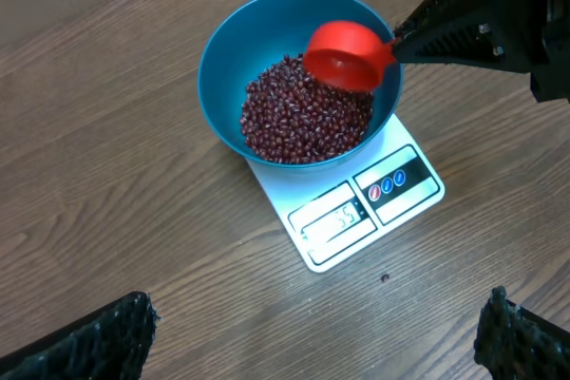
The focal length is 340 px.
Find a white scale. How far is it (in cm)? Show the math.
Position in the image: (342, 205)
Endpoints: (280, 220), (415, 143)
Size in pixels = √((415 - 280)² + (220 - 143)²) = 155 px
Physical size ≈ 15.1 cm
Distance = focal length · physical size / size in pixels = 340 · 15.1 / 155 = 33.1 cm
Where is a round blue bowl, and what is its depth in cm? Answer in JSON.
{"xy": [267, 31], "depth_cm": 32.2}
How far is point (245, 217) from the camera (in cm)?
34.8
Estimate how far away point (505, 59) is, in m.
0.19
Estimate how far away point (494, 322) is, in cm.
8.9
